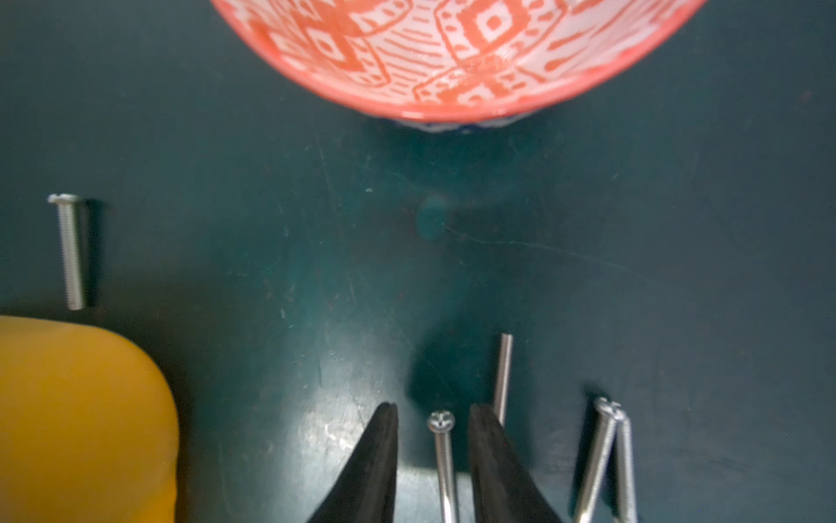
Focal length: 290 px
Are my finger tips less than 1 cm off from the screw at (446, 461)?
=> No
